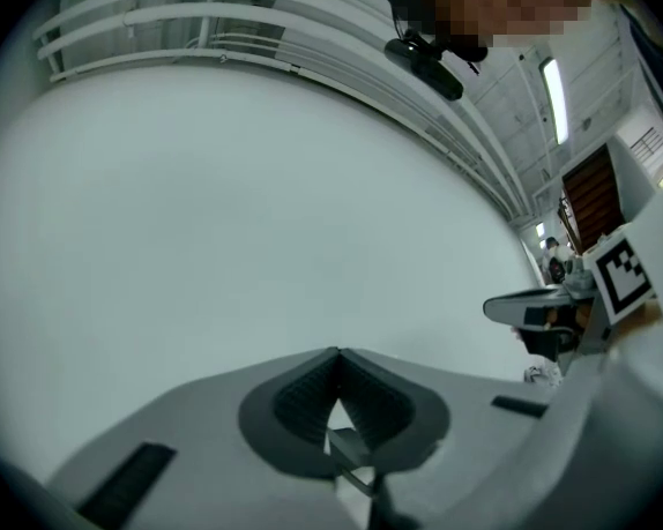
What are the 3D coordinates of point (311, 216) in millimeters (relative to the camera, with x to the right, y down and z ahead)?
(-42, -100, 351)

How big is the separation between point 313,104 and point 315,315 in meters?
0.91

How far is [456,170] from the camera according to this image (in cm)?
143.3

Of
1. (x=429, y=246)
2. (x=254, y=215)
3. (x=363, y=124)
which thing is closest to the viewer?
(x=254, y=215)

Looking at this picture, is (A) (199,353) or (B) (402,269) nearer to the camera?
(A) (199,353)

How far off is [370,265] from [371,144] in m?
0.62

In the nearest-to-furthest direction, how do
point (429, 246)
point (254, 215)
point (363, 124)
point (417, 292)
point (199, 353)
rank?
point (199, 353), point (254, 215), point (417, 292), point (429, 246), point (363, 124)

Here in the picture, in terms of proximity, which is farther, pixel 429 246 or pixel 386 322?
pixel 429 246

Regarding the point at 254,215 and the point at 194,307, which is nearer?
the point at 194,307

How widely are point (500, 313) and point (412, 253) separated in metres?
0.31

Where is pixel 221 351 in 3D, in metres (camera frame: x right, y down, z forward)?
(-0.145, 0.113, 0.196)

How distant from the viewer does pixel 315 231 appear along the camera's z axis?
34.0 cm

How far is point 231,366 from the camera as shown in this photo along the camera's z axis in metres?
0.19

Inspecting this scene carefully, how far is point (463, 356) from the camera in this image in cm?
38.5

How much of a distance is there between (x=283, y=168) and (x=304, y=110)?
0.45 metres

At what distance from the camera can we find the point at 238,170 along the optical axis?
320 mm

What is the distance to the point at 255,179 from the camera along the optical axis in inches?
12.98

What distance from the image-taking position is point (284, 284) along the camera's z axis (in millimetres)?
272

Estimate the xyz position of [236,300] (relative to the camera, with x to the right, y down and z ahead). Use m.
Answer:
(-0.136, 0.051, 0.230)

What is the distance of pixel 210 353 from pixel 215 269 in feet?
0.39

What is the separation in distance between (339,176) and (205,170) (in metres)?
0.33

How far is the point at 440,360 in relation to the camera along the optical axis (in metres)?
0.34

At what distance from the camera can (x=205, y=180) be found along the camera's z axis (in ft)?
0.91
